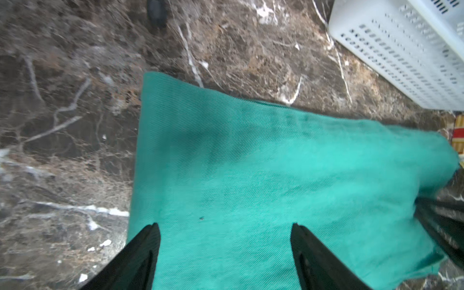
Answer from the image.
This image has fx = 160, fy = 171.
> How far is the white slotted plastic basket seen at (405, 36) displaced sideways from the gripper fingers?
20.8 cm right
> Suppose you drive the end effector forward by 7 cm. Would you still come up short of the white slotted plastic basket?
yes
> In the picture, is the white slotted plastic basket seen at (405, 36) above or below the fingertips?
above
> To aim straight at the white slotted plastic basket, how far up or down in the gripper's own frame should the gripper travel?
10.5 cm up
